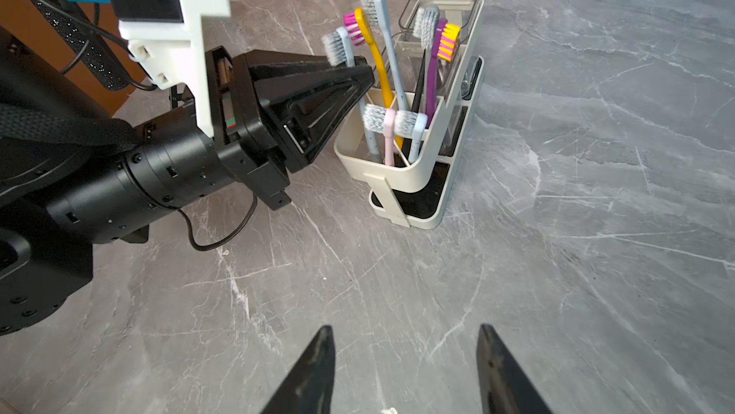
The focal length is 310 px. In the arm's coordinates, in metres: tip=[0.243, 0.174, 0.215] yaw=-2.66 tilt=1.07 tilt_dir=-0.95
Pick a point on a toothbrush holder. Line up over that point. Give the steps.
Toothbrush holder: at (420, 175)
Spot straight below the gripper: (466, 371)
Error right in the image ≈ -0.017 m
Error up in the image ≈ 0.119 m
Image right, in the arm's axes = (cos(yaw), sin(yaw)) = (cos(-2.66), sin(-2.66)) = (-0.886, -0.463)
Image up, in the arm's axes = (-sin(yaw), cos(yaw)) = (0.463, -0.886)
Move = error right × image right + error up × image up = -0.017 × (-0.886, -0.463) + 0.119 × (0.463, -0.886) = (0.070, -0.098) m
Goal = tip + move = (0.243, 0.174) + (0.070, -0.098) = (0.313, 0.076) m
Distance to move = √(0.070² + (-0.098)²) = 0.120 m
Lined up already (within 0.02 m)? 0.120 ≥ 0.02, so no
